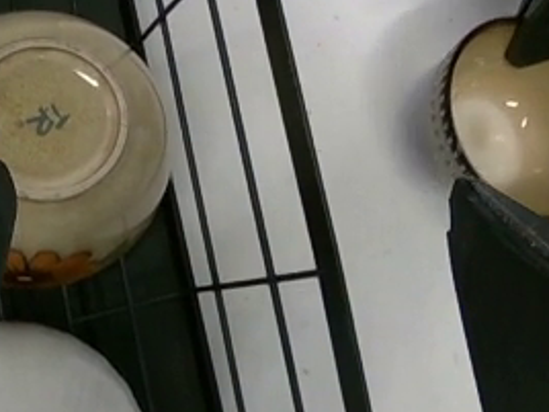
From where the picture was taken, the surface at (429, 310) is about 474 mm away.
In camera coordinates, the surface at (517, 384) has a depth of 117 mm.
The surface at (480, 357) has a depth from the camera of 135 mm.
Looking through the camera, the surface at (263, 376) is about 433 mm away.
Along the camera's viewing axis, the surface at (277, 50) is 260 mm out.
